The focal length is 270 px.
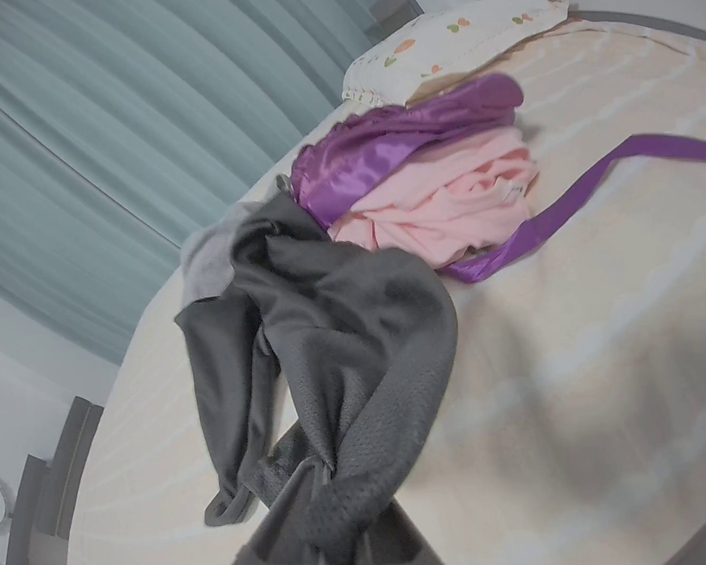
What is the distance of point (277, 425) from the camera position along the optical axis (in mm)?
220

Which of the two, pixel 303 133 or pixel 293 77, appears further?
pixel 303 133

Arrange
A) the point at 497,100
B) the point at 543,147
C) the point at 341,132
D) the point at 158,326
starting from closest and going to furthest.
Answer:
the point at 497,100
the point at 543,147
the point at 341,132
the point at 158,326

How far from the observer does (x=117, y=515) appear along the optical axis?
297 millimetres

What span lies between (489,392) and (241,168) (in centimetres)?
150.4

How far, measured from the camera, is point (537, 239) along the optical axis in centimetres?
17.3

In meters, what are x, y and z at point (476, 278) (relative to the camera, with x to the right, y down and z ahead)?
(0.089, -0.004, 0.189)

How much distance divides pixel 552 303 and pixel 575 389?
54 millimetres

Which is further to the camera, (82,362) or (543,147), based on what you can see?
(82,362)

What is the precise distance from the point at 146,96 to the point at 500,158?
61.58 inches

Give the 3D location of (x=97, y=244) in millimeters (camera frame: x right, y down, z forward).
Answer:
(-1621, -302, 1322)

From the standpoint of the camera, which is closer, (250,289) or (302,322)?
(302,322)

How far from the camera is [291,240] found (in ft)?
0.836

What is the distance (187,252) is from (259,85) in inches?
45.32

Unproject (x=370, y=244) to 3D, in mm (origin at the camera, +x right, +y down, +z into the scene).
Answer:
(16, -36, 260)

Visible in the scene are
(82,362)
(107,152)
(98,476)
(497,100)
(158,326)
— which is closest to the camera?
(497,100)

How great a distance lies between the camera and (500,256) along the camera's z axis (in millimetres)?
181

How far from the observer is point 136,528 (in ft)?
0.794

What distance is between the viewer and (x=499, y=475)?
0.363ft

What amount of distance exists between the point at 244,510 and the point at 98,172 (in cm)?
179.4

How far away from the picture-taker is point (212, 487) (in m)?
0.218

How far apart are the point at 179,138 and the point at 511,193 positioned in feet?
4.981

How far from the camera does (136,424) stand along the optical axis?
0.453 meters
